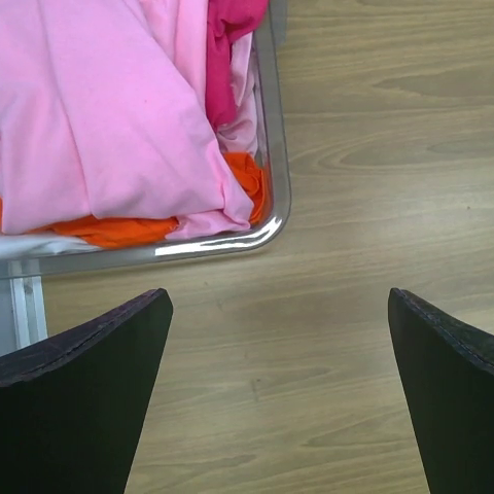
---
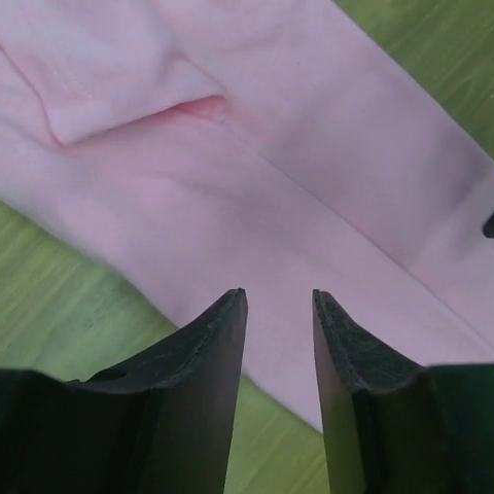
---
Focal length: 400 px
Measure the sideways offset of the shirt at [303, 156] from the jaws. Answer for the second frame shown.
right: 1.2 centimeters
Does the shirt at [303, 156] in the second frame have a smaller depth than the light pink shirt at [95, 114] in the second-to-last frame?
yes
